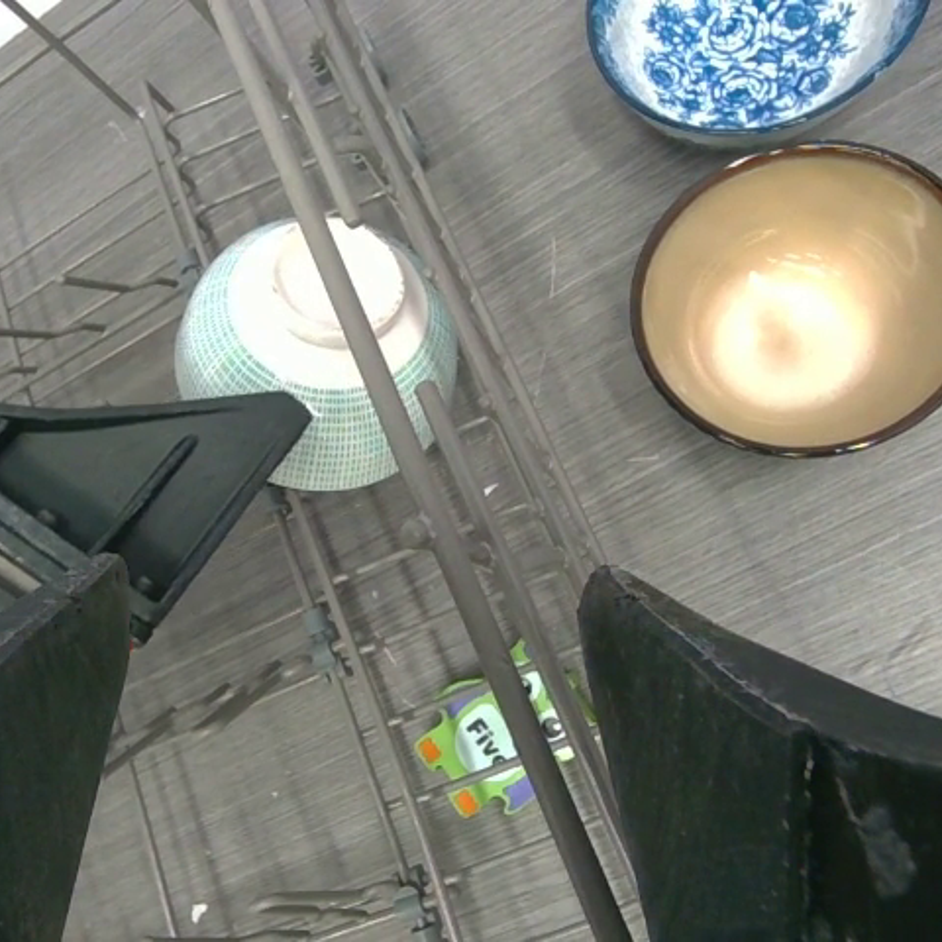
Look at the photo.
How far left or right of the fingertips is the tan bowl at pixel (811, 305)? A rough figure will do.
right 174 millimetres
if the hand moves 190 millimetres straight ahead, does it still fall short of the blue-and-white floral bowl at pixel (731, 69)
yes
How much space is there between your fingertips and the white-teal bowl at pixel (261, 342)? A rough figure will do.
roughly 165 millimetres
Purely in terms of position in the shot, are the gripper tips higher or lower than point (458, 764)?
higher
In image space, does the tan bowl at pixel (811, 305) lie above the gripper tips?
yes
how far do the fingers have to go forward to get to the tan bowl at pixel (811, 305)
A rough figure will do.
roughly 179 millimetres
